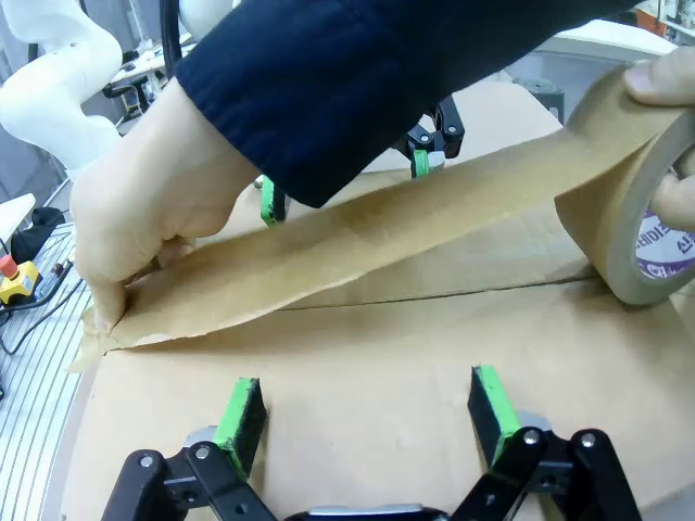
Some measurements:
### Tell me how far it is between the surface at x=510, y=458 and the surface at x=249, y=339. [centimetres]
13.8 cm

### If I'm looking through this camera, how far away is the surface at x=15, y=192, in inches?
89.1 in

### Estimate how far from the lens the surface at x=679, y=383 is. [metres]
0.134 m

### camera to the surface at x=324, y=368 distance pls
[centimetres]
17.2 cm

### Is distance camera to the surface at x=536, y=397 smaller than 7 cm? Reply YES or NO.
NO

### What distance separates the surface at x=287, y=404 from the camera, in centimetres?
16.1 cm

